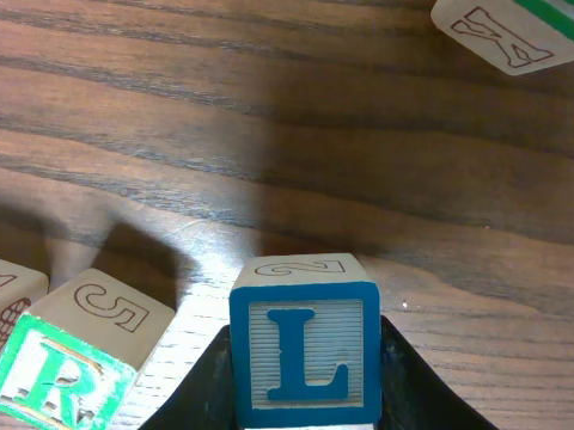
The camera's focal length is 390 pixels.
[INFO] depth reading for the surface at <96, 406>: 9.4 centimeters
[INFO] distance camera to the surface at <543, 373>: 12.2 centimeters
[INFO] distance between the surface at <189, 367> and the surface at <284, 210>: 6.0 centimeters
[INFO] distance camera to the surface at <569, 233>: 11.2 centimeters
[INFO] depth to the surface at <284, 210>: 11.3 centimeters
